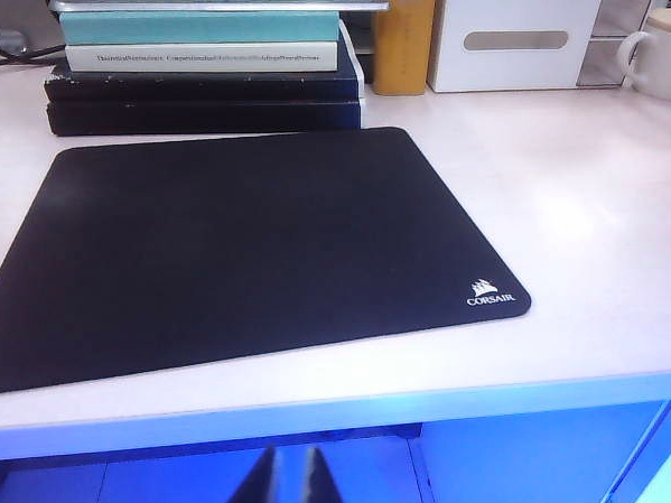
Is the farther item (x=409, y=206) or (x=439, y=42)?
(x=439, y=42)

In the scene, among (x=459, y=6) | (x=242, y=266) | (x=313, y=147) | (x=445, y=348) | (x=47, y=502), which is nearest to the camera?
(x=445, y=348)

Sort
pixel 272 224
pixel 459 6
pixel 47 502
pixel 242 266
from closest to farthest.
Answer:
pixel 242 266 < pixel 272 224 < pixel 459 6 < pixel 47 502

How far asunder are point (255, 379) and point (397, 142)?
28.5 centimetres

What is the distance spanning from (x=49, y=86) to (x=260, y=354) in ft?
1.15

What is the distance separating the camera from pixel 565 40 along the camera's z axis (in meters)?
0.56

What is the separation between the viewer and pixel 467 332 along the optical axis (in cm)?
28.6

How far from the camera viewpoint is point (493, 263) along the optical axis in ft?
1.09

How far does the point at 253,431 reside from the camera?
10.05 inches

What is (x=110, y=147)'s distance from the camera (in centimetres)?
45.3

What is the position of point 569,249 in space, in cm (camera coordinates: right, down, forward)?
(16.1, -0.2, 35.0)

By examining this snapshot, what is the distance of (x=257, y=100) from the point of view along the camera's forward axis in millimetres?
483

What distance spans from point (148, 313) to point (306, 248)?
10.6cm

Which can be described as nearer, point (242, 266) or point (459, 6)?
point (242, 266)

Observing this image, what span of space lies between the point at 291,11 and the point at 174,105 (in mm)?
139

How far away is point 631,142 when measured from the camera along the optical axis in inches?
19.09

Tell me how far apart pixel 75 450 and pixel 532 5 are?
562 millimetres

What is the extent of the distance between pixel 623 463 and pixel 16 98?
654 millimetres

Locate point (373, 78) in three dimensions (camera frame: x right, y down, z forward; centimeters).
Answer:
(4.5, -20.2, 59.6)

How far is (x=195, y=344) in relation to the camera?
10.74 inches

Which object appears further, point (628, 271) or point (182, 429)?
point (628, 271)

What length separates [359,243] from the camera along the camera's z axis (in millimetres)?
345

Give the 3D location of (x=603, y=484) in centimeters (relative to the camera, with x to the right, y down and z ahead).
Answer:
(20.6, 18.0, 39.0)
